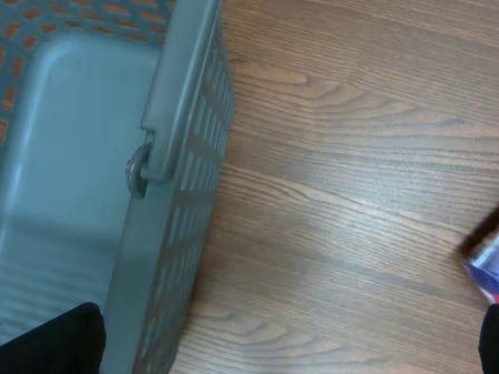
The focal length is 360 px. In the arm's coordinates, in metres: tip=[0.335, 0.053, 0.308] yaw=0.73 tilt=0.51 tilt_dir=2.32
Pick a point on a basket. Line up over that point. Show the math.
Basket: pixel (67, 230)
Spot straight below the gripper: (288, 240)
Error right in the picture ≈ -0.255 m
Error up in the picture ≈ 0.010 m
Picture right, in the arm's axes = (cos(yaw), sin(yaw)) = (cos(0.73), sin(0.73)) = (0.745, 0.667)
Picture up, in the arm's axes = (-sin(yaw), cos(yaw)) = (-0.667, 0.745)
Move = error right × picture right + error up × picture up = -0.255 × (0.745, 0.667) + 0.010 × (-0.667, 0.745) = (-0.197, -0.163) m
Goal = tip + move = (0.335, 0.053) + (-0.197, -0.163) = (0.138, -0.110) m
Distance to move = √((-0.197)² + (-0.163)²) = 0.256 m
Lined up already (within 0.02 m)? 0.256 ≥ 0.02, so no
